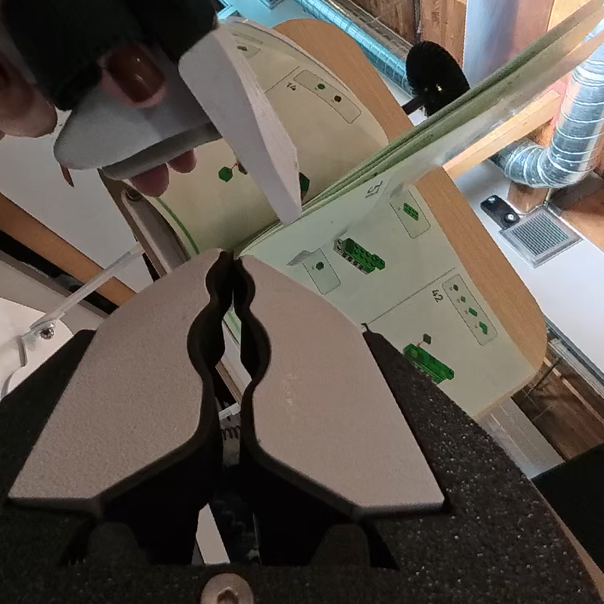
**Question:** Need to know the nearer one: the wooden stand at pixel (467,248) or the fanned pages at pixel (450,127).
**Answer:** the fanned pages

**Question:** The point at (507,141) — depth?
**Answer:** roughly 3007 millimeters

**Question:** What depth does the camera see the point at (514,507) at?
**Answer:** roughly 70 millimeters

**Question:** From the point at (537,412), how far is the wooden stand at pixel (467,248)?
**Answer:** roughly 4011 millimeters

**Question:** The point at (537,412) is further than the point at (197,140) by how much?
**Answer:** roughly 3767 millimeters

